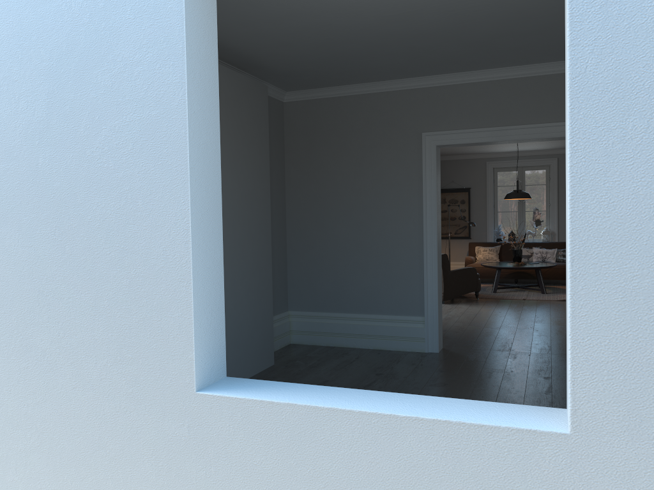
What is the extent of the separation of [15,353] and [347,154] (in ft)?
13.8

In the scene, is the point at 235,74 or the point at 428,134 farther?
the point at 428,134

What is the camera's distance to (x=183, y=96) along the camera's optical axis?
191cm

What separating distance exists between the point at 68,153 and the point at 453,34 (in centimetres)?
317

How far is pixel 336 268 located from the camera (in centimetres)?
605

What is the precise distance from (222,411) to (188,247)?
563 mm

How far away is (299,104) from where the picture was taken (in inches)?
241

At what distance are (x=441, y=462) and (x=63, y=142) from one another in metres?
1.72

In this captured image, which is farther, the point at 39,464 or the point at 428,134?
the point at 428,134

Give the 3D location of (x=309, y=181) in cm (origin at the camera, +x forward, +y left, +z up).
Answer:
(612, 19, 65)

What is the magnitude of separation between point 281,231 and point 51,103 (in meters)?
4.06

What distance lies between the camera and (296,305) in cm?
624

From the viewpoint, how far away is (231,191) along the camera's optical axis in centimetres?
464

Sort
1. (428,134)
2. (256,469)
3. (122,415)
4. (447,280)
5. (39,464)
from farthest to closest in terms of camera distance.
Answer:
(447,280)
(428,134)
(39,464)
(122,415)
(256,469)

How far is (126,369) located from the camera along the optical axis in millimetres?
2046

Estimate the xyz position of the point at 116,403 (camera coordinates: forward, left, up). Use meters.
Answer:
(2.07, 0.77, -0.59)

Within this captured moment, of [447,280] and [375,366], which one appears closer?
[375,366]

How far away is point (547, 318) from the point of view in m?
7.44

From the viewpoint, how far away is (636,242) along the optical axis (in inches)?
56.5

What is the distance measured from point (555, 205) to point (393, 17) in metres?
9.13

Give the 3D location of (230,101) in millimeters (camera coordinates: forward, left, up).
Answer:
(4633, 786, 1143)

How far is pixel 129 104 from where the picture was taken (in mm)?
1992

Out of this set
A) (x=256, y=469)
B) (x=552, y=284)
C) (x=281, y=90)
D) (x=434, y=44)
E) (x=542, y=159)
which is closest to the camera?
(x=256, y=469)
